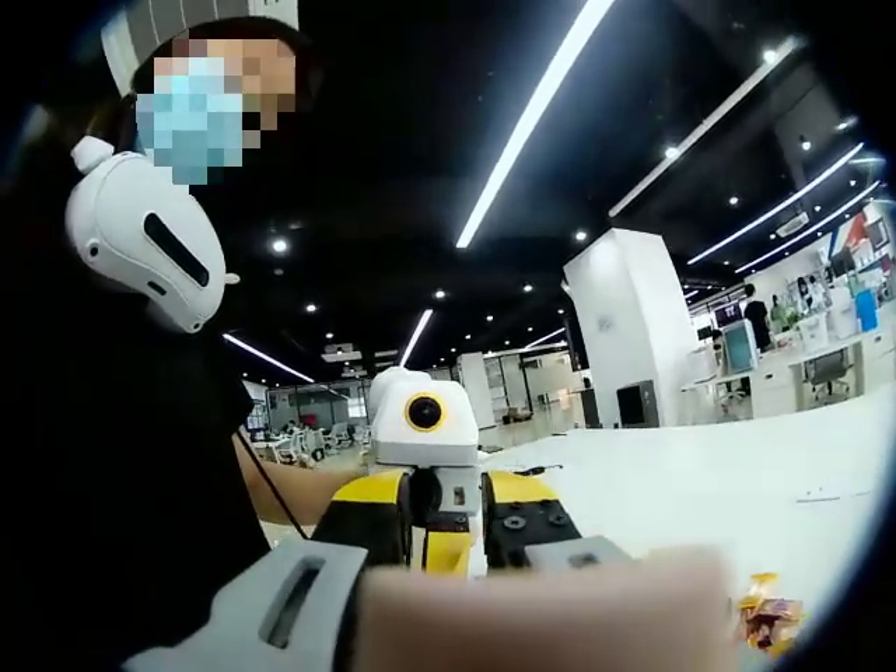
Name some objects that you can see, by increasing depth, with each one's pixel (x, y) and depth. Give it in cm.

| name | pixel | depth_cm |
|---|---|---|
| white desk | [273, 447] | 467.2 |
| office chair | [283, 452] | 484.1 |
| office chair | [297, 444] | 526.9 |
| office chair | [314, 438] | 603.0 |
| office chair | [339, 436] | 617.2 |

